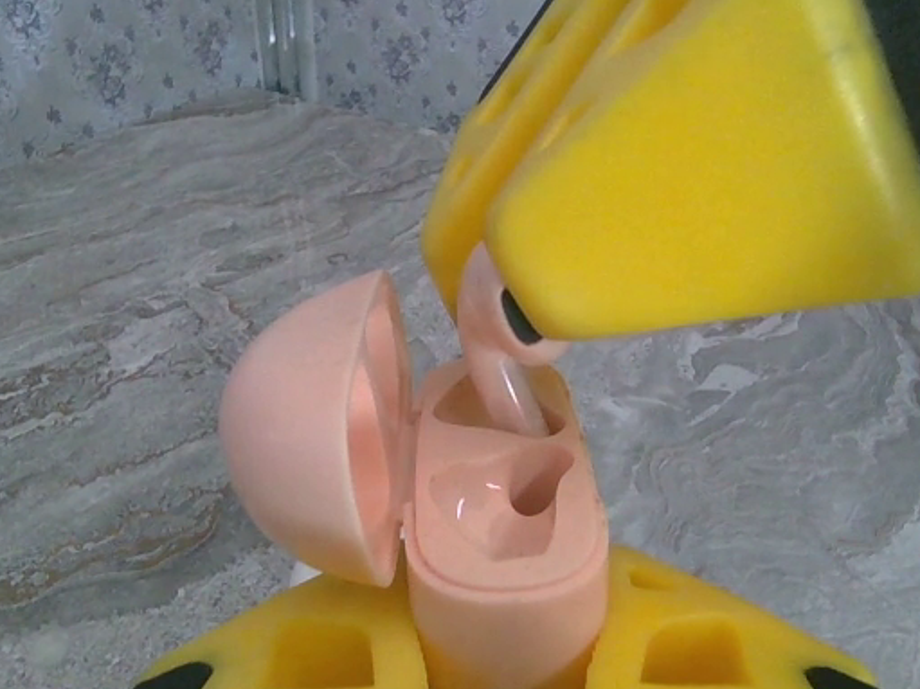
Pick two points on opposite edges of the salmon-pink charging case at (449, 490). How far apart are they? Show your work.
Actual size ≈ 4.4 cm
Endpoints: (274, 324), (598, 632)
Size in the image = √((598 - 274)² + (632 - 324)²) = 447 px
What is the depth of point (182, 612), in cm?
23.2
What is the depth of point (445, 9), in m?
0.655
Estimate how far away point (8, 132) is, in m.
0.511
